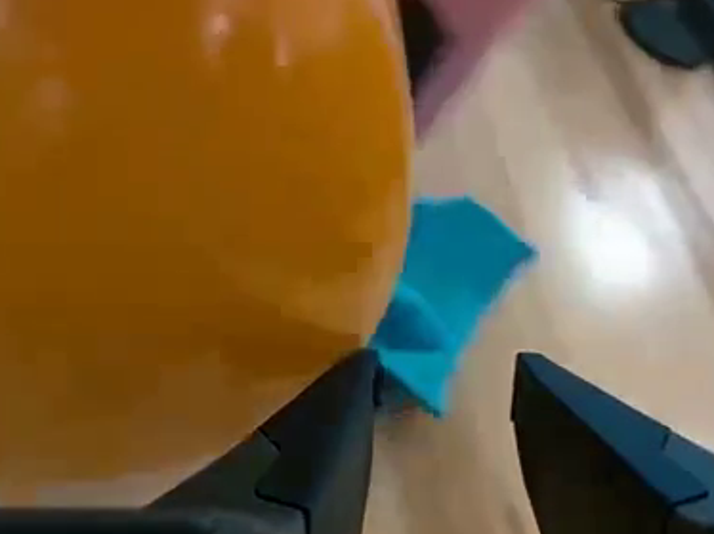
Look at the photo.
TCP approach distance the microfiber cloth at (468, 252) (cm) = 17.1
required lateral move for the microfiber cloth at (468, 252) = right
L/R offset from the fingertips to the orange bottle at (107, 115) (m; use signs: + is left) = 0.047
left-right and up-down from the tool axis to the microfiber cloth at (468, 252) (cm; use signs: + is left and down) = (-1.9, 3.0)
